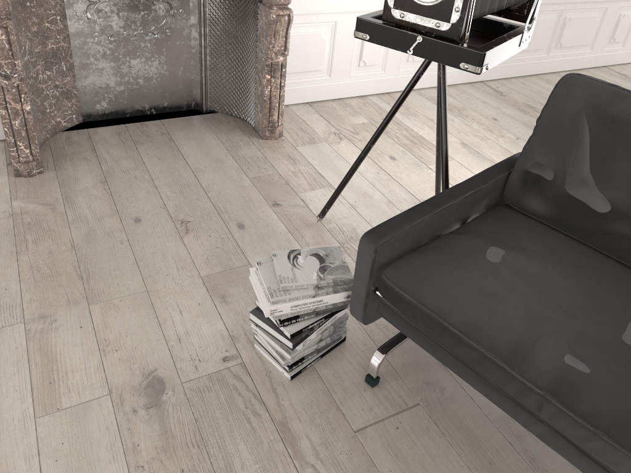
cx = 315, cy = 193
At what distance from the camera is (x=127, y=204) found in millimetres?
2620

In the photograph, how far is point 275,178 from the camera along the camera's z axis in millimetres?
2946

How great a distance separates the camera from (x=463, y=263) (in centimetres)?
162

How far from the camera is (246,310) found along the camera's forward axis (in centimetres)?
210

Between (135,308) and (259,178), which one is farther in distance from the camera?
(259,178)

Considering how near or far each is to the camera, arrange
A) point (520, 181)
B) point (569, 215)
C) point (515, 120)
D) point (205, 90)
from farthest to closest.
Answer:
point (515, 120) → point (205, 90) → point (520, 181) → point (569, 215)

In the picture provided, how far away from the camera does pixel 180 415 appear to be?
1697 millimetres

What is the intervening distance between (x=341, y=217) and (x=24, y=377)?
149 cm

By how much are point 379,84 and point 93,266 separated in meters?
2.55

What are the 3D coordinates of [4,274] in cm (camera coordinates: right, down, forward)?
(-123, 32, 215)

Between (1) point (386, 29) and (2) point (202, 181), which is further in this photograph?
(2) point (202, 181)

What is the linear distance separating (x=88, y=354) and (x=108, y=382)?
15 cm

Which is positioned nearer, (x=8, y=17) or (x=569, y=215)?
(x=569, y=215)

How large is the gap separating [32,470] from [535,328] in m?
1.42

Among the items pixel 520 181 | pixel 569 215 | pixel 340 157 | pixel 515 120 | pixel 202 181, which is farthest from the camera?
pixel 515 120

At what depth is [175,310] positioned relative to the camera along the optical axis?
2.07 metres

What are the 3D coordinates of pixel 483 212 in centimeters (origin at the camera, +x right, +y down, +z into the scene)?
(62, 7, 201)

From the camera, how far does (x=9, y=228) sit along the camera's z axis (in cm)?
239

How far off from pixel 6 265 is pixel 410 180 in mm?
2013

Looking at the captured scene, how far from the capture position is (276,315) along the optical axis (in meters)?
1.72

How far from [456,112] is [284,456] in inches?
116

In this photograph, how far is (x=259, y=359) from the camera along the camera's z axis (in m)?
1.91

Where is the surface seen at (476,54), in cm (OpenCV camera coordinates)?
(53, -46, 180)
